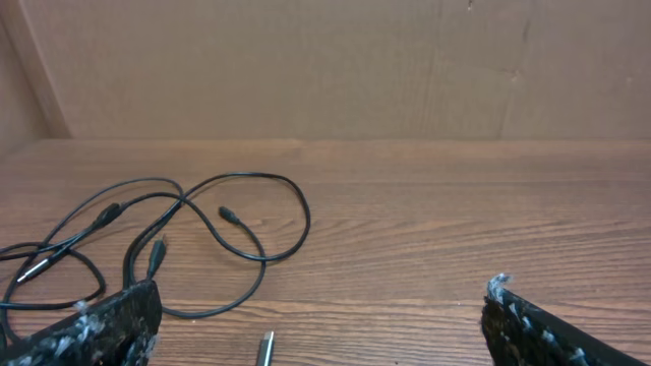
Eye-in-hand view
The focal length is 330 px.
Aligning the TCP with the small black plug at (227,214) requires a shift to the left.
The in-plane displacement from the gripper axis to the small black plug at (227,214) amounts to 12.0 centimetres left and 13.7 centimetres down.
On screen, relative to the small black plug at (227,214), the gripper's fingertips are lower.
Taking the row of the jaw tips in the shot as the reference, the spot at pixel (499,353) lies below it.
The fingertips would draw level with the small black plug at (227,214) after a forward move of 27.3 centimetres.
